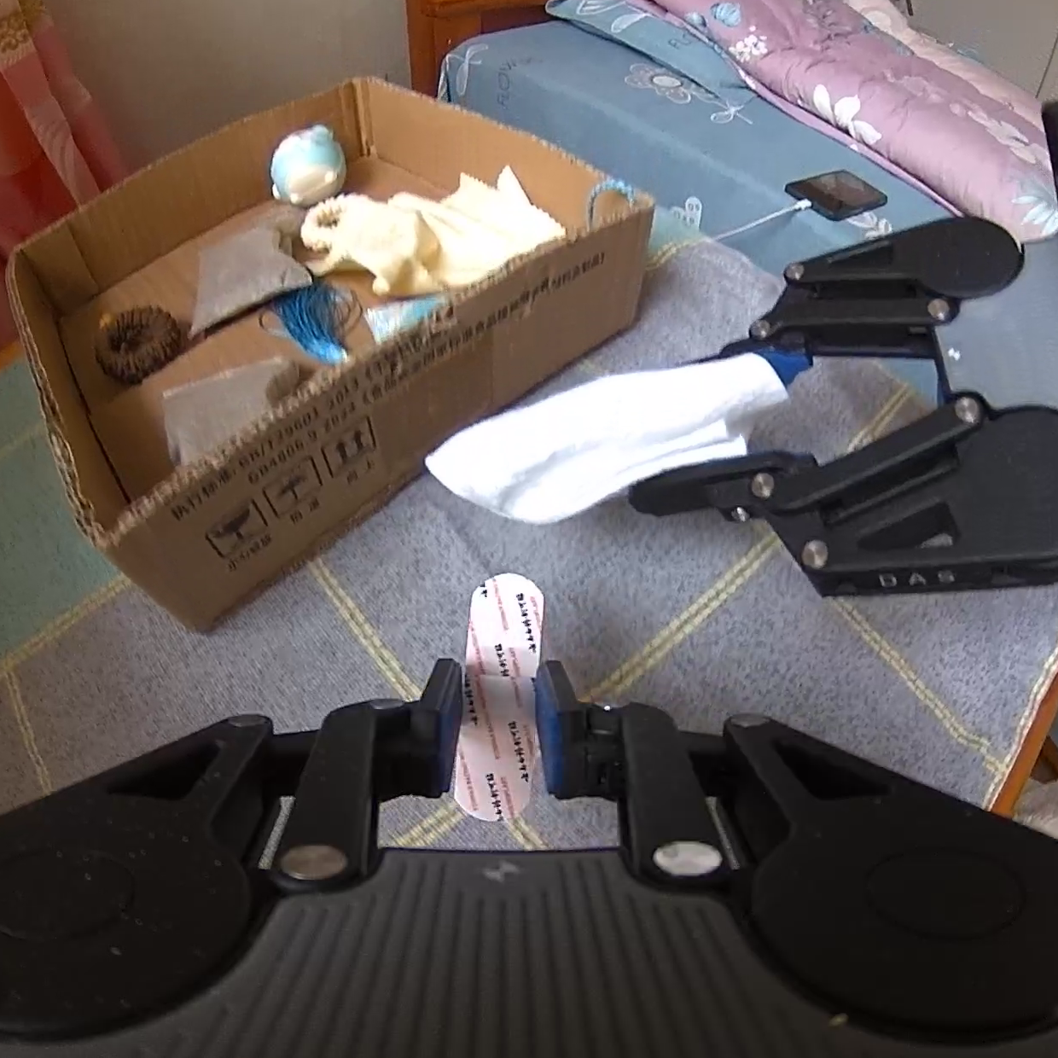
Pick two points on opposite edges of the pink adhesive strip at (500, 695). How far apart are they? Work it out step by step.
Real size: about 6.7 cm
Opposite edges: (494, 820), (506, 574)
Apparent size = sqrt((506 - 494)^2 + (820 - 574)^2) = 246 px
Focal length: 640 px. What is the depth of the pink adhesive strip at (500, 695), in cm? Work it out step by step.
Distance from the camera = focal length * real size / apparent size = 640 * 6.7 / 246 = 17.4 cm
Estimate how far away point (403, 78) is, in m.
1.062
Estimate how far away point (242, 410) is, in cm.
23.3
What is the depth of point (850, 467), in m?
0.150
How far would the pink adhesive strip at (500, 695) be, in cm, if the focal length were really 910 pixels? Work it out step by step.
Distance from the camera = focal length * real size / apparent size = 910 * 6.7 / 246 = 24.8 cm
